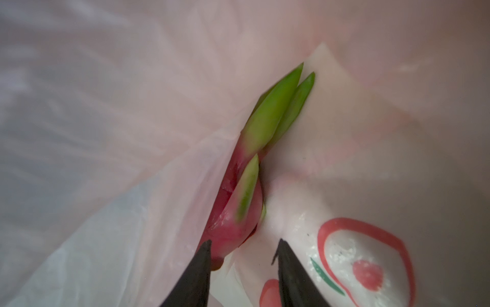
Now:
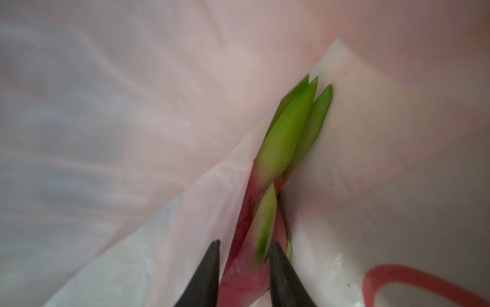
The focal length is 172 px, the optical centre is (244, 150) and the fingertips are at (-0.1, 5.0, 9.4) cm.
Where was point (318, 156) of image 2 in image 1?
[295, 134]
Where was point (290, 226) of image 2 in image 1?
[266, 191]
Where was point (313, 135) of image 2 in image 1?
[294, 116]
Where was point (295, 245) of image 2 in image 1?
[269, 207]
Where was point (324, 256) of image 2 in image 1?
[292, 215]
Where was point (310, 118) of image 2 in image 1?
[293, 101]
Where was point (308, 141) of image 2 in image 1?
[289, 120]
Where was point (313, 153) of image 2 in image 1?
[292, 131]
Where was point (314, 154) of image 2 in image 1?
[292, 133]
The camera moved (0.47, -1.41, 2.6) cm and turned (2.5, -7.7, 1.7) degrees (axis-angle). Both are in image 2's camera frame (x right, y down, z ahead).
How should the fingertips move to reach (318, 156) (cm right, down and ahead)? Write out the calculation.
In image 1: (295, 134)
Lens distortion: small, but non-square pixels can throw off triangulation
Estimated depth ≈ 11.8 cm
Right of the camera = (x − centre x) × depth / focal length = (318 − 244) × 11.8 / 172 = 5.1 cm
Down from the camera = (y − centre y) × depth / focal length = (156 − 150) × 11.8 / 172 = 0.4 cm
From the fingertips = (right, down, depth) − fingertips = (5.1, 0.4, 11.8) − (-0.1, 5.0, 9.4) = (5.2, -4.6, 2.4) cm
Between the fingers? no
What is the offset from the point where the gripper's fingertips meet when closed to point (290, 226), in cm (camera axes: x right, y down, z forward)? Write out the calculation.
In image 1: (266, 191)
Lens distortion: small
Without the rotation = (266, 191) rotated by (-2.5, 7.7, -1.7) degrees = (292, 199)
Disparity in y = 199 − 226 = -27 px
Pixels from centre = 199 − 150 = 49 px
Depth = (focal length × move down − pixels from centre × move ahead) / disparity = (172 × (-1.41) − 49 × 2.6) / (-27) = (-242.52 − 127.4) / (-27) = -369.92 / (-27) = 13.7 cm
Right of the camera ≈ 3.6 cm
Down from the camera ≈ 5.6 cm
From the fingertips = (right, down, depth) − fingertips = (3.6, 5.6, 13.7) − (-0.1, 5.0, 9.4) = (3.7, 0.6, 4.3) cm
Between the fingers? no
